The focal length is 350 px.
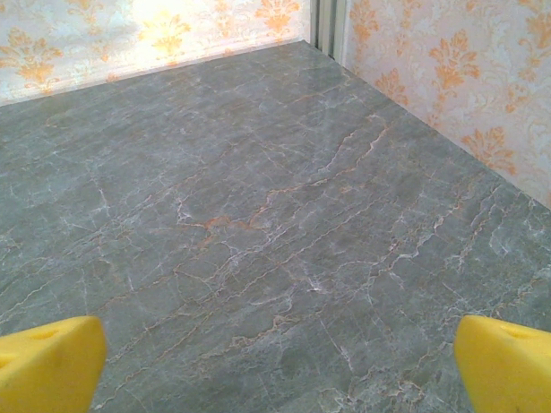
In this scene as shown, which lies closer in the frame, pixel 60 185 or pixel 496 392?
pixel 496 392

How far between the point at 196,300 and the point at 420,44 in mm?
324

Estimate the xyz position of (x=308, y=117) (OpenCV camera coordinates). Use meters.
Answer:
(0.030, -0.081, 0.320)

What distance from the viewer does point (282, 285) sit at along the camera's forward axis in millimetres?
197

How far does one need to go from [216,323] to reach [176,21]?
1.170 feet

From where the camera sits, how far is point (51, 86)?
385 millimetres

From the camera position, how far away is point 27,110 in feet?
1.166

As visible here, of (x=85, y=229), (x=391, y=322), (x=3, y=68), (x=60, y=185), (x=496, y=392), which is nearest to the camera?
(x=496, y=392)

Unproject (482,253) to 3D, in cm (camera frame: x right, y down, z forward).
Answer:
(12.3, 2.8, 20.6)

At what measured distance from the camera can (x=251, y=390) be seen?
0.160 meters

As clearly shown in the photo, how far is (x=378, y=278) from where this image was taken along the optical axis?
0.648 ft

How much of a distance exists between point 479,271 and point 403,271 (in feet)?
0.141

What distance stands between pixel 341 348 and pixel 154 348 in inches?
3.65

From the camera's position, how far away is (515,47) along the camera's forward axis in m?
0.263

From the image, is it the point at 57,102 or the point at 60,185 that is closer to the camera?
the point at 60,185

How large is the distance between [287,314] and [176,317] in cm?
5.9

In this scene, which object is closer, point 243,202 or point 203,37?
point 243,202

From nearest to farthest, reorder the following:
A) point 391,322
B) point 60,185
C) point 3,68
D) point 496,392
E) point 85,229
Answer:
point 496,392 < point 391,322 < point 85,229 < point 60,185 < point 3,68

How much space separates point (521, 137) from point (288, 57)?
26.1cm

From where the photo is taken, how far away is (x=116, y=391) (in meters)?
0.161

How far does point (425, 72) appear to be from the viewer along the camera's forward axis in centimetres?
35.2

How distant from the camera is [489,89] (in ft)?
0.964

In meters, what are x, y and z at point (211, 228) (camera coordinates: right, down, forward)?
(-0.041, 0.015, 0.230)
